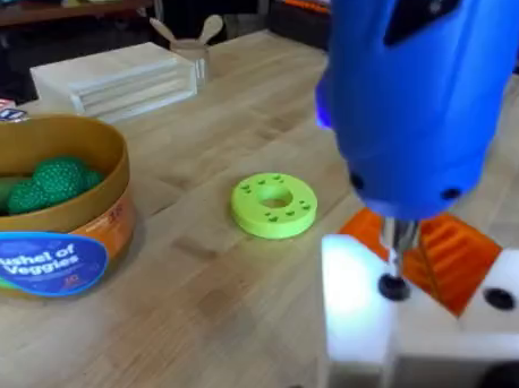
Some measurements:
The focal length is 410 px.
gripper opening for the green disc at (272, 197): 8.5cm.
